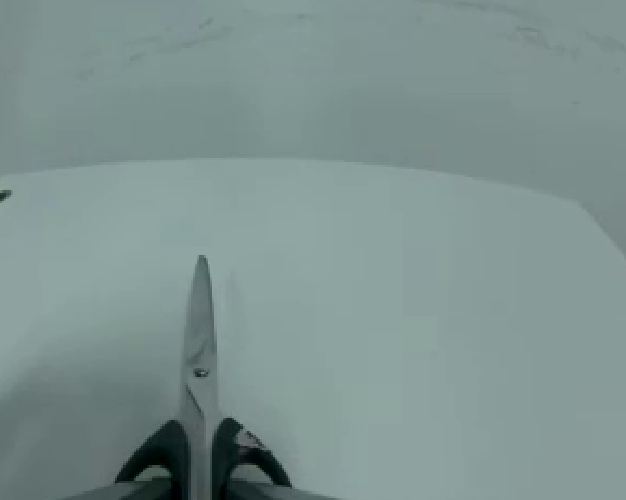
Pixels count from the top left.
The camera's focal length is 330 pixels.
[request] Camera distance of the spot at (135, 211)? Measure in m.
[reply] Estimated at 0.298 metres.
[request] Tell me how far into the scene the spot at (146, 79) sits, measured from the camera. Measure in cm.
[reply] About 54.4 centimetres.
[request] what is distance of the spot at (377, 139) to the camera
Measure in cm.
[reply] Maybe 57.9 centimetres.
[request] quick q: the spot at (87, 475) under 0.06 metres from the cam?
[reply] no
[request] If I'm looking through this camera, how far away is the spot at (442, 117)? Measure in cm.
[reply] Somewhere near 55.0 centimetres.
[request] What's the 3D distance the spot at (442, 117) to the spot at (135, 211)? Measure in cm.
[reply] That's roughly 49.2 centimetres.
